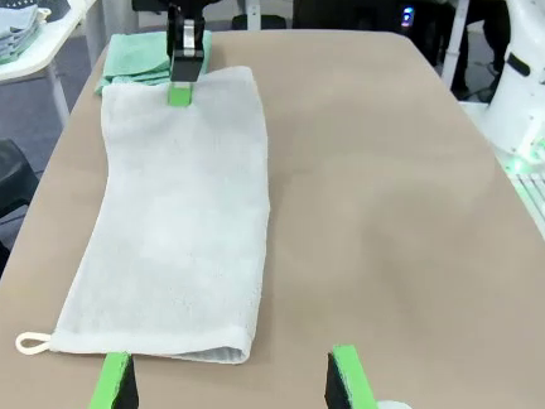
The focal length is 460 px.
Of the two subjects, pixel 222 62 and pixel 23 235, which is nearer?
pixel 23 235

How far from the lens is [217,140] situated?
514 mm

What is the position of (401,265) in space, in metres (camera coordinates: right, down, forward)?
(0.128, 0.058, 0.438)

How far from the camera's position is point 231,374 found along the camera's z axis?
0.349m

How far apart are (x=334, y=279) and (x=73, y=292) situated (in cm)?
24.9

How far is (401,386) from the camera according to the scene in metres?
0.343

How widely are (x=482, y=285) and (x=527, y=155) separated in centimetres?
49.3

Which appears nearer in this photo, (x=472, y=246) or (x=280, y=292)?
(x=280, y=292)

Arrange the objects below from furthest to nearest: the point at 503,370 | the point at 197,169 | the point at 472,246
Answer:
the point at 197,169 > the point at 472,246 > the point at 503,370

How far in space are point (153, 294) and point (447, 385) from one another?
27.3 cm

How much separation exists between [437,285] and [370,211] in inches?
4.49

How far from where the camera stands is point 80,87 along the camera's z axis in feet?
8.163

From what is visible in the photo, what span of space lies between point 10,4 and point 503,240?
1.131 m

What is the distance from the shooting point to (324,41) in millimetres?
831

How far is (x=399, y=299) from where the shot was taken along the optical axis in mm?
407

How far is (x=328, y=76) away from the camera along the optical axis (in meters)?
0.720

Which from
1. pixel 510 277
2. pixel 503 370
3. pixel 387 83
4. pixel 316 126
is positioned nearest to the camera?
pixel 503 370

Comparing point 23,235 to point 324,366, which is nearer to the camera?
point 324,366

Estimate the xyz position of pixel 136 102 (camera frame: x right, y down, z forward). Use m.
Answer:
(-0.155, -0.120, 0.510)

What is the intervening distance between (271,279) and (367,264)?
0.096 m

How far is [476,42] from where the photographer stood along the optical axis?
2.852 metres

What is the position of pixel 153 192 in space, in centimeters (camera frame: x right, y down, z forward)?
(-13.3, -1.5, 50.2)

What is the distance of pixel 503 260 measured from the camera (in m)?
0.445
